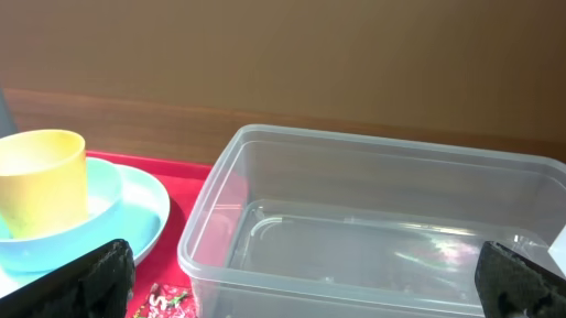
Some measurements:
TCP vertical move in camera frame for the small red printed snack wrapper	down
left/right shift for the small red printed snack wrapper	left 0.10 m
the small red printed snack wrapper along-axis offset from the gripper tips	0.11 m
